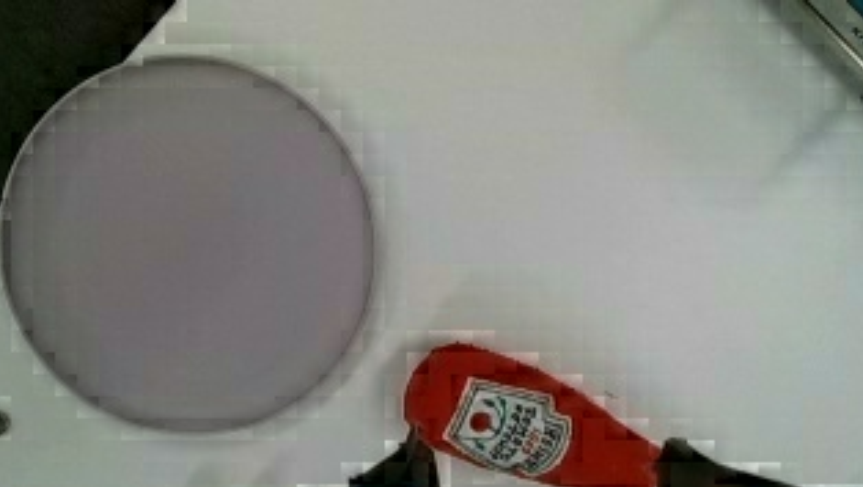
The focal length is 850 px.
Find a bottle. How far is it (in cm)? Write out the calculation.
Location: (534, 441)
Endpoints: (519, 473), (551, 377)
Apparent size = √((551 − 519)² + (473 − 377)²) = 101 px
Real size ≈ 6.6 cm
Distance from the camera = focal length × real size / apparent size = 850 × 6.6 / 101 = 55.5 cm
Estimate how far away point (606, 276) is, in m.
0.59
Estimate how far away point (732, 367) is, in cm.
58.8
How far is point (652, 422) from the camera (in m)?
0.58
